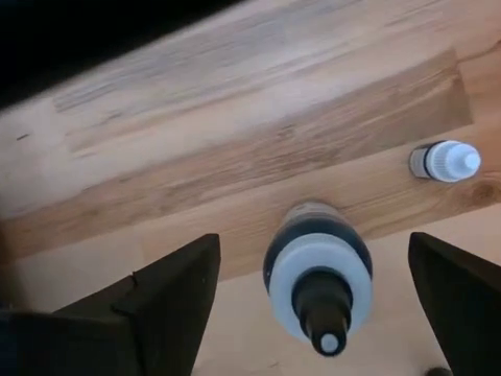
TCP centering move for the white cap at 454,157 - 5.8cm right / 2.2cm up
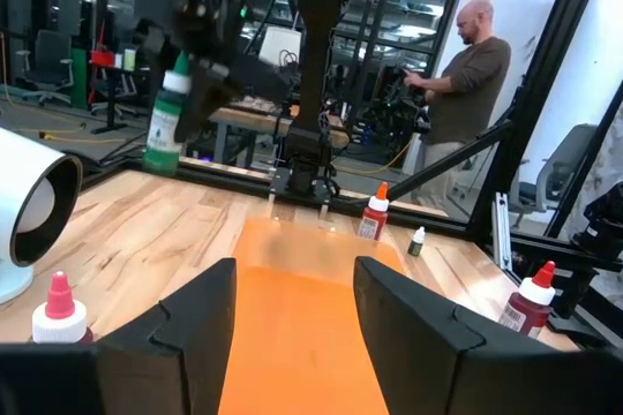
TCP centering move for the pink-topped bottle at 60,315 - 12.4cm left / 6.9cm down
